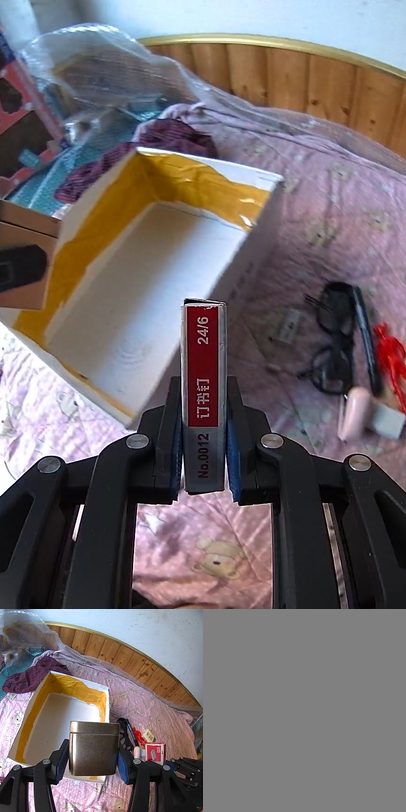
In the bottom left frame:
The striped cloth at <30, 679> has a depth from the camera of 36 cm.
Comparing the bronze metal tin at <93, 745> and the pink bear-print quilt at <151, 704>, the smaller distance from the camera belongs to the bronze metal tin.
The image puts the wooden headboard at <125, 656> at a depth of 56 cm.
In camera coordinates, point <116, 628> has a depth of 44 cm.
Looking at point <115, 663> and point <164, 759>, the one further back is point <115, 663>.
